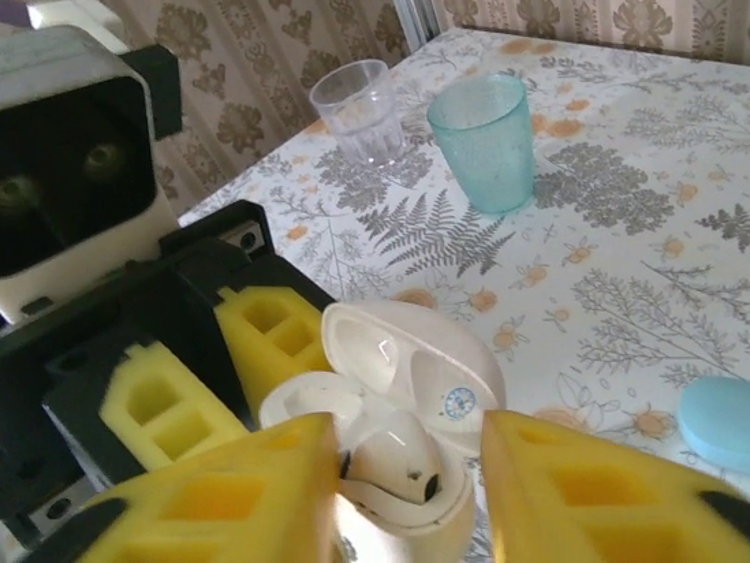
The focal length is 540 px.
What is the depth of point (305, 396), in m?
0.113
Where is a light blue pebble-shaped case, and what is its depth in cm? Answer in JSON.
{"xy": [747, 427], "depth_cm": 25.0}
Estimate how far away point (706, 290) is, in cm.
33.7
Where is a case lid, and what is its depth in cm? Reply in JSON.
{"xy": [417, 358], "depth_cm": 10.3}
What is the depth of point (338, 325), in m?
0.116
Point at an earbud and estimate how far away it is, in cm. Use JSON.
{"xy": [395, 459], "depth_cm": 9.5}
